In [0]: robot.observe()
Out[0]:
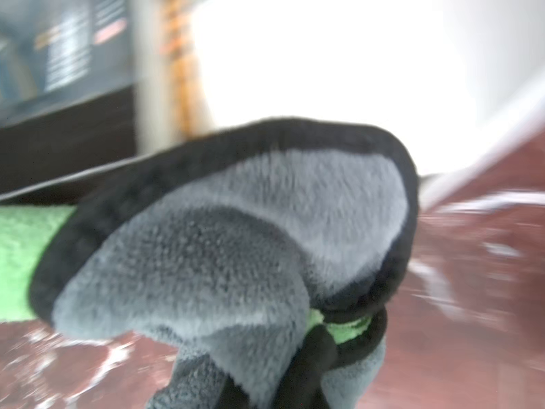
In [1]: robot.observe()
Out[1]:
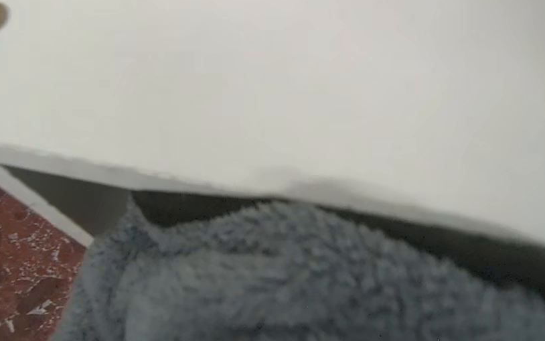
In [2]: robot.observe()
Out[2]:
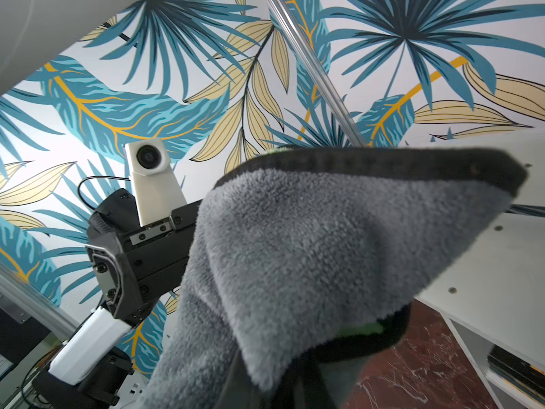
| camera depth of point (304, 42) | 27.5 inches |
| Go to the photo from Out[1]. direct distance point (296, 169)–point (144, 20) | 1.7 inches |
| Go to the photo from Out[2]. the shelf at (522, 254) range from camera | 9.5 inches |
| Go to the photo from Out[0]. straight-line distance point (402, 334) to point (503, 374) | 2.5 inches |
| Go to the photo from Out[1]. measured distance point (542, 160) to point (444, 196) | 0.7 inches |
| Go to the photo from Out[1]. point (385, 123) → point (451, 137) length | 0.4 inches |
